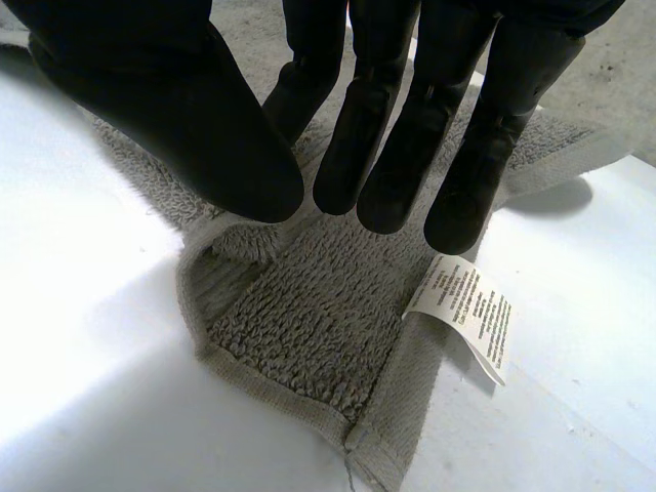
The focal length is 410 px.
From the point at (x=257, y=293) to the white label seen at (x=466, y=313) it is 7.5 centimeters.
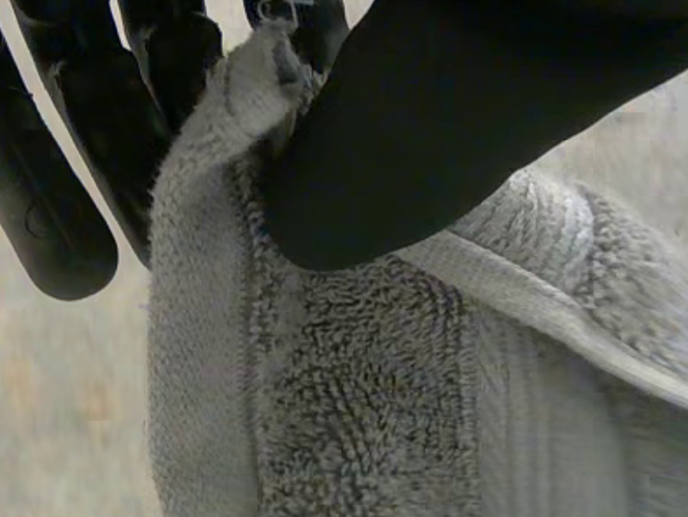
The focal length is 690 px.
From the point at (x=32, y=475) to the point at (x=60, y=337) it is 11.1 centimeters.
